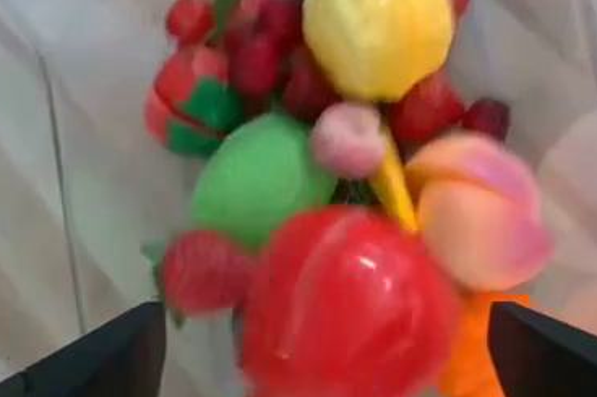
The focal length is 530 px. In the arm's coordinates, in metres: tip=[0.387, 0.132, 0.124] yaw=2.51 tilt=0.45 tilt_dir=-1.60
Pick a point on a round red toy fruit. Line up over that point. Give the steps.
Round red toy fruit: pixel (344, 318)
Spot straight below the gripper: (363, 305)
Offset right in the image ≈ -0.005 m
Offset up in the image ≈ -0.004 m
Image right, in the arm's axes = (cos(yaw), sin(yaw)) = (cos(2.51), sin(2.51)) = (-0.807, 0.590)
Image up, in the arm's axes = (-sin(yaw), cos(yaw)) = (-0.590, -0.807)
Move = offset right * image right + offset up * image up = -0.005 * (-0.807, 0.590) + (-0.004) * (-0.590, -0.807) = (0.006, 0.000) m
New position = tip + move = (0.387, 0.132) + (0.006, 0.000) = (0.393, 0.132) m
Length of the move = sqrt(0.006^2 + 0.000^2) = 0.006 m
Lined up already (within 0.02 m)? 0.006 < 0.02, so yes
